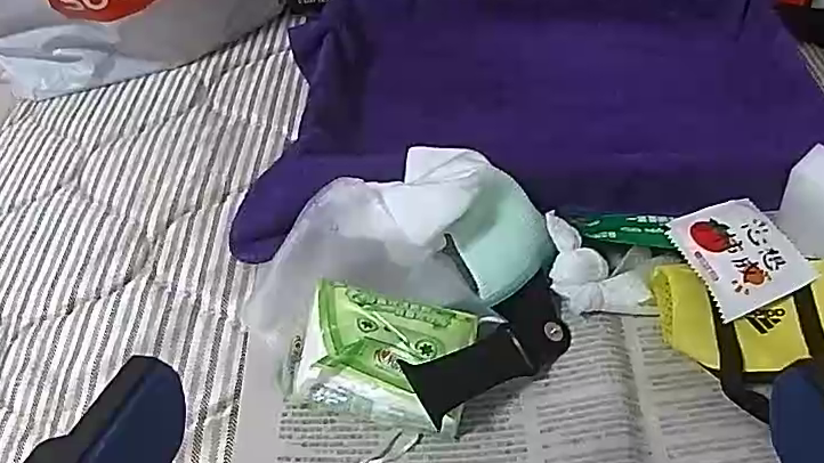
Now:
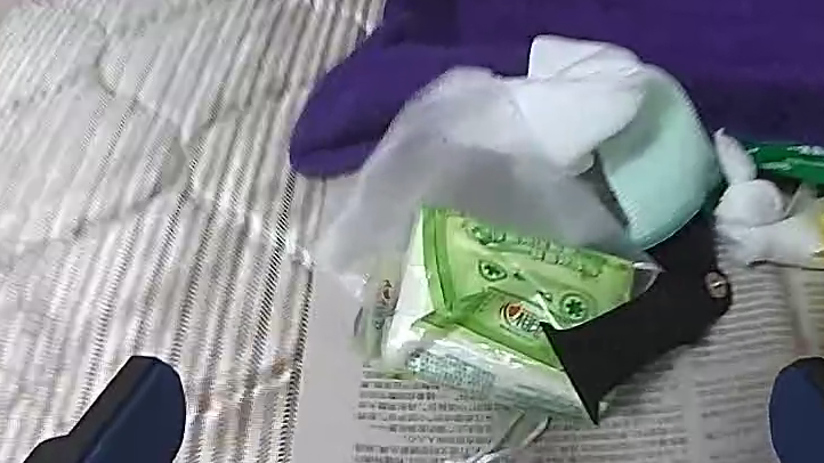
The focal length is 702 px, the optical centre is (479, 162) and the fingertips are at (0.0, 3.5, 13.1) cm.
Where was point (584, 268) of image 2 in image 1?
[436, 321]
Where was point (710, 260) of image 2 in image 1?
[551, 312]
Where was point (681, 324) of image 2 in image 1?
[517, 361]
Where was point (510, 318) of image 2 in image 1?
[382, 359]
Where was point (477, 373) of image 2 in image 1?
[360, 400]
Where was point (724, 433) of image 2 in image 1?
[557, 444]
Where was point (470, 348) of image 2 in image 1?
[354, 382]
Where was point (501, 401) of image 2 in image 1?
[382, 423]
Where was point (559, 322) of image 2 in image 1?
[414, 360]
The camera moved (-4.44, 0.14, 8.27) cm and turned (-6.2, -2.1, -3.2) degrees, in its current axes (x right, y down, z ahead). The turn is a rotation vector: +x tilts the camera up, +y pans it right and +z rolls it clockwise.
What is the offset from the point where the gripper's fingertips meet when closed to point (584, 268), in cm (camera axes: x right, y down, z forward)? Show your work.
Match in image 1: (436, 321)
Lens distortion: small
Without the rotation = (436, 321) rotated by (6.2, 2.1, 3.2) degrees = (456, 241)
Disparity in x = 456 - 584 = -128 px
Pixels from centre = 456 - 479 = -23 px
Depth = (focal length × move right - pixels from centre × move ahead) / disparity = (702 × (-4.44) - (-23) × 8.27) / (-128) = (-3116.88 - (-190.21)) / (-128) = -2926.67 / (-128) = 22.9 cm
Right of the camera = (x - centre x) × depth / focal length = (584 - 479) × 22.9 / 702 = 3.4 cm
Down from the camera = (y - centre y) × depth / focal length = (268 - 162) × 22.9 / 702 = 3.5 cm
From the fingertips = (right, down, depth) - fingertips = (3.4, 3.5, 22.9) - (0.0, 3.5, 13.1) = (3.4, 0.0, 9.8) cm
Between the fingers? no
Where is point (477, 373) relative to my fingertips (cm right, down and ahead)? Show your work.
Match in image 1: (360, 400)
Lens distortion: too large to triangulate
Estimated depth ≈ 21.3 cm
Right of the camera ≈ -0.1 cm
Down from the camera ≈ 6.6 cm
From the fingertips = (right, down, depth) - fingertips = (-0.1, 6.6, 21.3) - (0.0, 3.5, 13.1) = (-0.1, 3.1, 8.2) cm
Between the fingers? no
